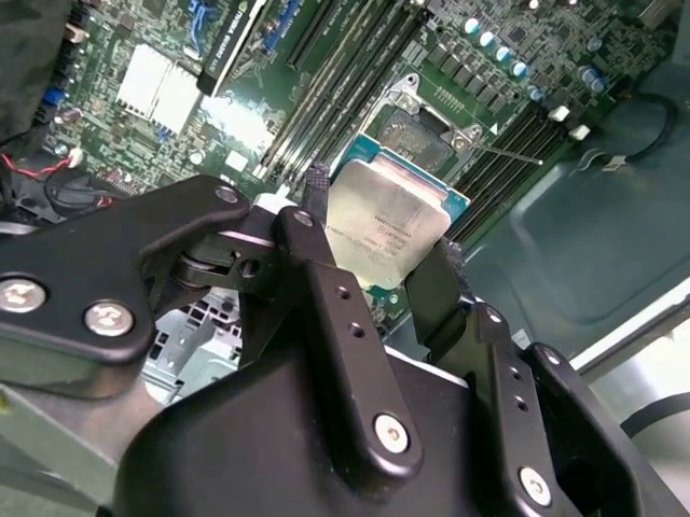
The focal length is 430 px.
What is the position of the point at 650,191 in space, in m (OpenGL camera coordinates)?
(0.163, 0.035, -0.225)

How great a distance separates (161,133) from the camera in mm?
297

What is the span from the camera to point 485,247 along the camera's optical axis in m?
0.327

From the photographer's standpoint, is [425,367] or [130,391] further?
[425,367]

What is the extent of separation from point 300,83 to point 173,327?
8.38 inches

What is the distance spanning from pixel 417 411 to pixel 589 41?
27.6 cm

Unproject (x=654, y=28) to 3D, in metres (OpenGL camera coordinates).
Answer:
(0.171, 0.125, -0.232)

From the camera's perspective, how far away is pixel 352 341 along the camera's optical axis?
0.075 m

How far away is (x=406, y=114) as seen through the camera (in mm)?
281

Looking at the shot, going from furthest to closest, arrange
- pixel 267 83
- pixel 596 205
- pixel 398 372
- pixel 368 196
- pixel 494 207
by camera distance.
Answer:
pixel 494 207 → pixel 267 83 → pixel 596 205 → pixel 368 196 → pixel 398 372

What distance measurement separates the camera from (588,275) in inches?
9.09

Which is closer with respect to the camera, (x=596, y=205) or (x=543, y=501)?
(x=543, y=501)

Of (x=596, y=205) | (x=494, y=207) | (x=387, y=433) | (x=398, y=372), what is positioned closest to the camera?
(x=387, y=433)

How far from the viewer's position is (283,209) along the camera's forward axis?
11.1 centimetres

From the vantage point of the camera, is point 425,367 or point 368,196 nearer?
point 425,367

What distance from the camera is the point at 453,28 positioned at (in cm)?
25.6

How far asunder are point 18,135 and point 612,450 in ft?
1.099

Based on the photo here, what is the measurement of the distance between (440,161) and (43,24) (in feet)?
0.800

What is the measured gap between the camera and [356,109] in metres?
0.282

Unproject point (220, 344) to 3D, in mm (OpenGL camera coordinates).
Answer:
(-84, -60, -294)

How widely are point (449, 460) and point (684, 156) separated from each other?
0.231 meters

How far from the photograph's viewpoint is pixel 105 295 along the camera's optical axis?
6.4 centimetres

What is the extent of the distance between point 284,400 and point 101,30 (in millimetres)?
291
